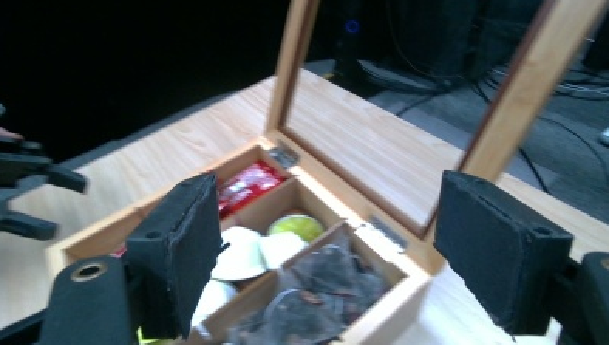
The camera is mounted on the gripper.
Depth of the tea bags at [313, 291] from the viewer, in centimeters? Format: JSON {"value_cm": 25.3}
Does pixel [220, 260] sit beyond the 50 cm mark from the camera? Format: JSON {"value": false}
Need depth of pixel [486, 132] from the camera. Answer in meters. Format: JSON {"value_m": 0.201}
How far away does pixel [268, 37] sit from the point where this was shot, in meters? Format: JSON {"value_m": 1.543}
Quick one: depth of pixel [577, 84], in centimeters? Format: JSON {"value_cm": 159.1}
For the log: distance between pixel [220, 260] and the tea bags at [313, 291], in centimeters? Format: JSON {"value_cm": 8.1}
